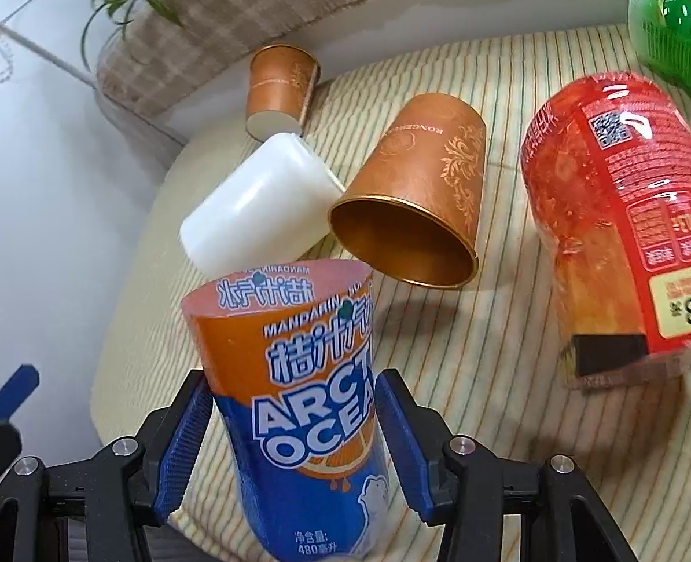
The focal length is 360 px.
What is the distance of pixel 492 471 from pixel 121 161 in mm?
602

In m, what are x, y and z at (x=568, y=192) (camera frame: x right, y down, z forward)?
(0.070, -0.027, 0.093)

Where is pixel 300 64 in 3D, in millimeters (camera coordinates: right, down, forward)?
(-36, -204, 289)

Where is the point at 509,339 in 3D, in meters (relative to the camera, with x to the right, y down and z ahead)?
(0.078, 0.027, 0.153)

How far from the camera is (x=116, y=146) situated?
452 mm

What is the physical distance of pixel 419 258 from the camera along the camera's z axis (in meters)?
0.190

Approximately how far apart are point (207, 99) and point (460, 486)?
1.646 feet

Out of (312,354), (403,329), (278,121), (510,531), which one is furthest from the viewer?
(278,121)

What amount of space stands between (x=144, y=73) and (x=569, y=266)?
0.509m

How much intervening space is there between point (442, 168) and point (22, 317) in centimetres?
55.2

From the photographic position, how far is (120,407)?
0.314 m

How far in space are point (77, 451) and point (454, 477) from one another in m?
0.622

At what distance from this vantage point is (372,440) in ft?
0.355

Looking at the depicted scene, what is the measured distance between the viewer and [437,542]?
12.8cm

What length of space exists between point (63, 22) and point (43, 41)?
1.97 inches

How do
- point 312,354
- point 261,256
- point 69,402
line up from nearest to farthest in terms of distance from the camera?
point 312,354 → point 261,256 → point 69,402

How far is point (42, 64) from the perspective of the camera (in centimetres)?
31.6

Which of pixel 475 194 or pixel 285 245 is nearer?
pixel 475 194

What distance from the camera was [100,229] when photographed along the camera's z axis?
45.1 centimetres

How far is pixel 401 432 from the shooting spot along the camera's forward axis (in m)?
0.091

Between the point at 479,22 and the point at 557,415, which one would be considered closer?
the point at 557,415

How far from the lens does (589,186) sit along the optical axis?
0.276ft
